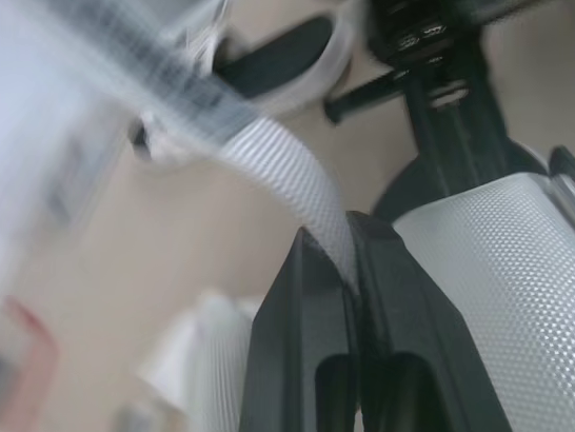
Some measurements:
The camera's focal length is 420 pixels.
From the camera, how far is the spot at column 419, row 44?
Answer:
The camera depth at the spot at column 419, row 44 is 14.7 cm.
Of the spot at column 514, row 192 and the white strap at column 283, row 171, is the latter farther from the camera? Return a boolean.
Answer:
false
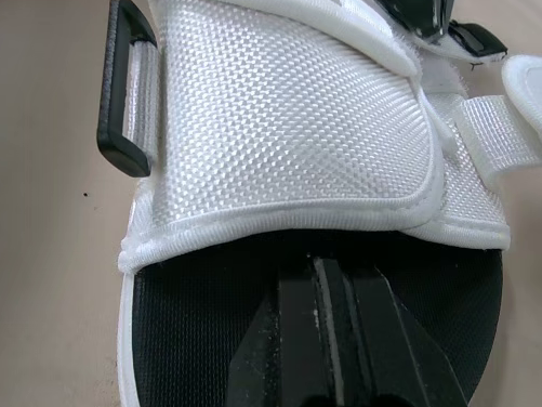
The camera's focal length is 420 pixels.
From the camera, how far is the black footbed at column 210, row 288?
Answer:
The camera depth at the black footbed at column 210, row 288 is 9.0 cm.
Of the spot at column 79, row 293 and the spot at column 325, row 355, is the latter farther from the camera? Return a boolean.
Answer:
false
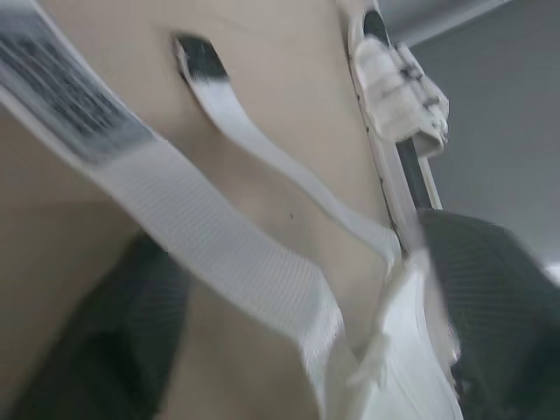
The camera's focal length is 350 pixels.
From the camera, how far is the spot at column 360, row 110?
Answer:
The camera depth at the spot at column 360, row 110 is 34.9 cm.
Of the spot at column 513, row 276 and the spot at column 403, row 178, is the latter farther from the camera? Return a boolean.
Answer:
true
